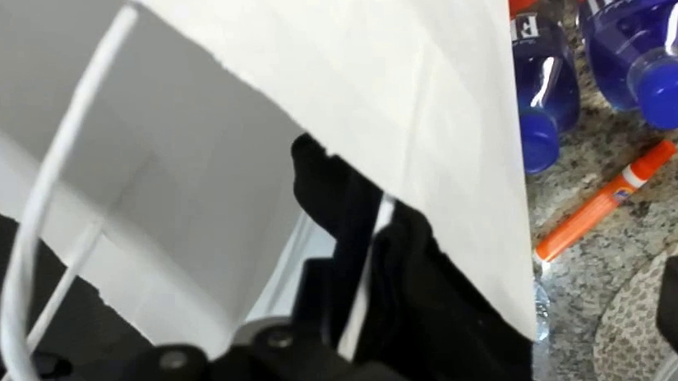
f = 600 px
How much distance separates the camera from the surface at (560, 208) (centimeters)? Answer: Approximately 43.2 centimeters
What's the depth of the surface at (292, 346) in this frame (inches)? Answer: Approximately 4.4 inches
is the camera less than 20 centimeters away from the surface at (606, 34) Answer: No
